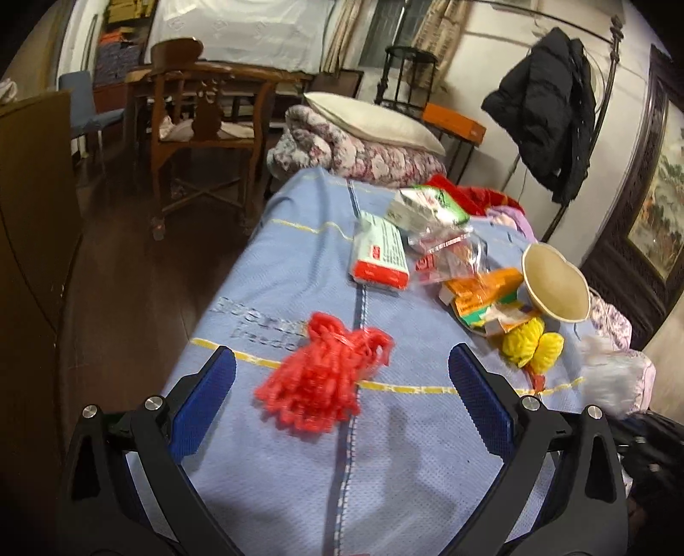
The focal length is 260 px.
[INFO] the spot at pixel column 139, row 211 depth from viewpoint: 1016 mm.
[INFO] the spot at pixel column 385, row 288 observed depth: 217 mm.
[INFO] the spot at pixel column 391, row 146 depth value: 1005 mm.
[INFO] the spot at pixel column 299, row 481 depth value: 93 mm.
